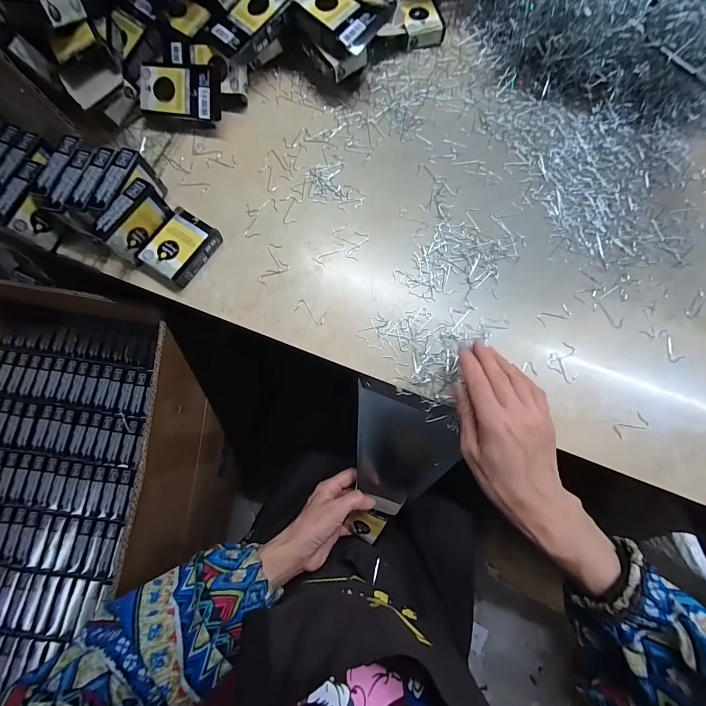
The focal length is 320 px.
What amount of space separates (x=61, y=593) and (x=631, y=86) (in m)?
0.985

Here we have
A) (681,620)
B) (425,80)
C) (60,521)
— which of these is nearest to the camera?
(681,620)

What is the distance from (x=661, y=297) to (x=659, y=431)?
14.7cm

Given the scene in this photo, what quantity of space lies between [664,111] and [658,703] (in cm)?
58.2

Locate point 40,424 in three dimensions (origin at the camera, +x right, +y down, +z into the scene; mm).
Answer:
(-481, 110, 486)

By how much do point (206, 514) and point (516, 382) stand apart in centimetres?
53.7

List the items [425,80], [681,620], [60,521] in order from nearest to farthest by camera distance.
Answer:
[681,620] < [425,80] < [60,521]

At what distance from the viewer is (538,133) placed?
1.284ft

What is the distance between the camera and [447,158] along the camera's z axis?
15.15 inches

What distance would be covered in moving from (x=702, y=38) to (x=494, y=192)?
23.7cm

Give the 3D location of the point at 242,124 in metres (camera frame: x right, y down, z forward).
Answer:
(-0.137, -0.285, 0.393)

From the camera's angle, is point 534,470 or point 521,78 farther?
point 521,78

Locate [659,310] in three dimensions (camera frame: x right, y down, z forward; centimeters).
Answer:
(33.4, -4.6, 34.3)

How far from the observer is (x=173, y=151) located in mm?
385

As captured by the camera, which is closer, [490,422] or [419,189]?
[490,422]

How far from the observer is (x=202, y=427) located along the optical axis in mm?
501

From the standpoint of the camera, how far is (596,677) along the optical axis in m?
0.259

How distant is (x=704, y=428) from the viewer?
0.320 metres

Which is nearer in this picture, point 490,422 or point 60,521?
point 490,422

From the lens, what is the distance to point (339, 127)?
0.393 m

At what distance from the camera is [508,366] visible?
0.979 feet

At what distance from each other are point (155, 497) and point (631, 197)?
0.673 m

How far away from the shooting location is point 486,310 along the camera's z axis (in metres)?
0.345
